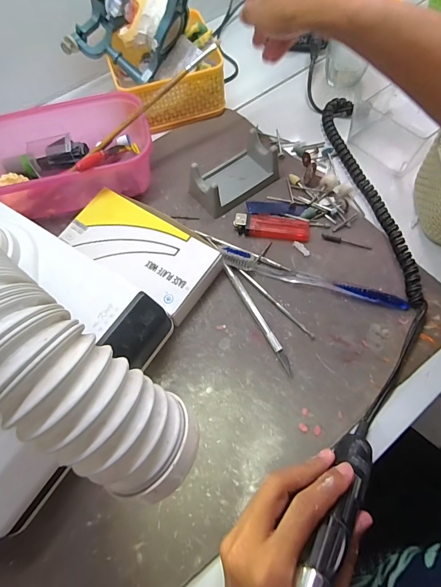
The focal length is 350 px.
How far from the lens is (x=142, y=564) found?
259 mm

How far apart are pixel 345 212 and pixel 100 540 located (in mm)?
380

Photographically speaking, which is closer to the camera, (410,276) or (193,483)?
(193,483)

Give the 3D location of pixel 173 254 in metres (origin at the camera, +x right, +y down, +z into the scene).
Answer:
(-0.045, -0.038, 0.337)

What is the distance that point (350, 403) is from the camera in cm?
30.2

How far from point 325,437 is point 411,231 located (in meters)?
0.24

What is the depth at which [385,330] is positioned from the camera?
1.079ft

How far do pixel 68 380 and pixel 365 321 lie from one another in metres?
0.27

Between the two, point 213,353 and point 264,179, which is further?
point 264,179

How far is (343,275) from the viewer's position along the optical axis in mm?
356

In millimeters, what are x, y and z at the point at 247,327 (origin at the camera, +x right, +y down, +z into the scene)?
(26, 33, 335)

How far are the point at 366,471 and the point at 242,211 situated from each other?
0.27 metres

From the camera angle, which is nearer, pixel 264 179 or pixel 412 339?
pixel 412 339

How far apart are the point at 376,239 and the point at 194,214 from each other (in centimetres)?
20.0

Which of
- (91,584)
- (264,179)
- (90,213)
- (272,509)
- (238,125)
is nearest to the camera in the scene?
(272,509)

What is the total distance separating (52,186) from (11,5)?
243mm

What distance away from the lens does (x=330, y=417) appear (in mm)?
298

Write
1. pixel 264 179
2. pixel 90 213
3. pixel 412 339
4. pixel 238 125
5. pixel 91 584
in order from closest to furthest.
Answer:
pixel 91 584 → pixel 412 339 → pixel 90 213 → pixel 264 179 → pixel 238 125

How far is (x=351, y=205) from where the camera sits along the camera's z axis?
393mm

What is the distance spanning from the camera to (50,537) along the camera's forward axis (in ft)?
0.88

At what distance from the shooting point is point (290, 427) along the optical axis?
0.970 feet

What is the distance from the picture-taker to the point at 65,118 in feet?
1.34

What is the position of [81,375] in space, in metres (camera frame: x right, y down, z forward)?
(-0.066, 0.039, 0.164)
